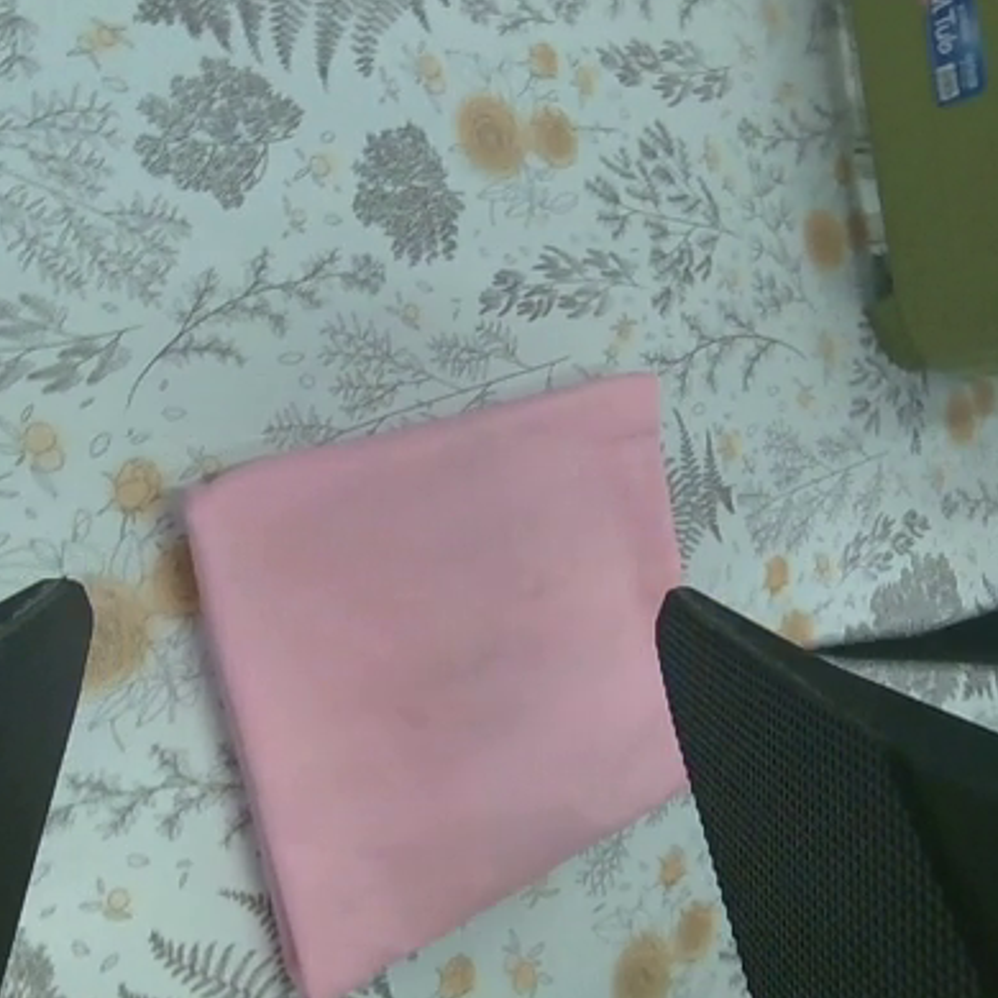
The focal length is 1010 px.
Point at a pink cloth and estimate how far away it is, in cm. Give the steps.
Location: (431, 597)
Endpoints: (413, 427), (521, 886)
Apparent size = sqrt((521 - 413)^2 + (886 - 427)^2) = 472 px
True size ≈ 20.3 cm
Distance from the camera = focal length * true size / apparent size = 1010 * 20.3 / 472 = 43.4 cm
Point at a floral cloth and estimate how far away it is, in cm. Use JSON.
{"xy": [21, 195], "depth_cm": 34.8}
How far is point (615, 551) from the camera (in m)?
0.47
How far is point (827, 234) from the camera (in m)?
0.61
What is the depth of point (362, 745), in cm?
39.0
